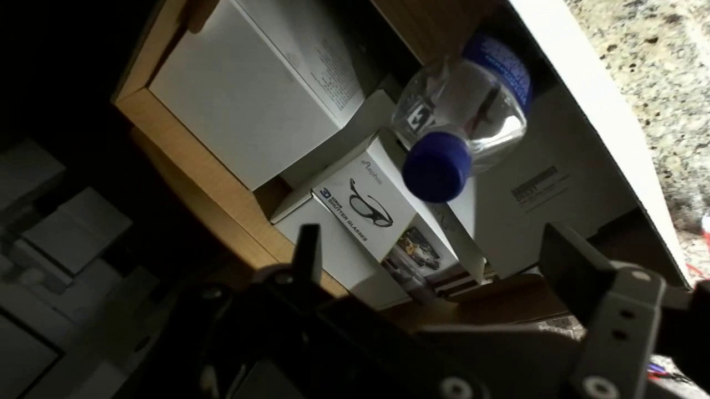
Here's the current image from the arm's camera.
Q1. As the image shows it, is the plain white rectangular carton @ (264,81) left or right of the bottle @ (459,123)?
[a] right
[b] left
A1. b

Q2. Hey, quick question: would the bottle be too wide for the gripper if the fingers open to 1.7 in?
[a] Yes
[b] No
A2. a

Q3. How does the bottle compare with the plain white rectangular carton @ (264,81) in distance from the camera? Select closer or farther.
[a] closer
[b] farther
A3. a

